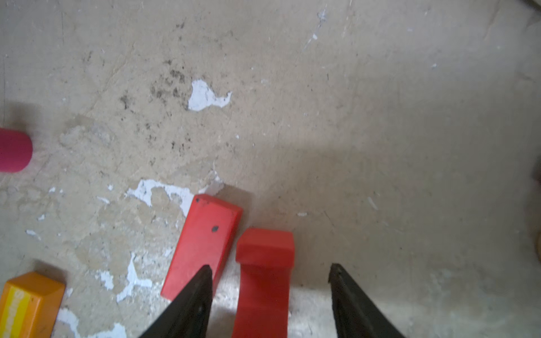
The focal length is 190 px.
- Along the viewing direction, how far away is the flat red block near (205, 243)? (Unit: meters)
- 0.112 meters
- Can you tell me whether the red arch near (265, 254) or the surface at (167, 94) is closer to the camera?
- the red arch near (265, 254)
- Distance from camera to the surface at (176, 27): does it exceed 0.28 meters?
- no
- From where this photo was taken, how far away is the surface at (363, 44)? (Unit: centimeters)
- 12.7 centimeters
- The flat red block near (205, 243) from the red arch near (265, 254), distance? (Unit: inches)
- 1.6 inches
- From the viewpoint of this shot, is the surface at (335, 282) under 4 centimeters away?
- no
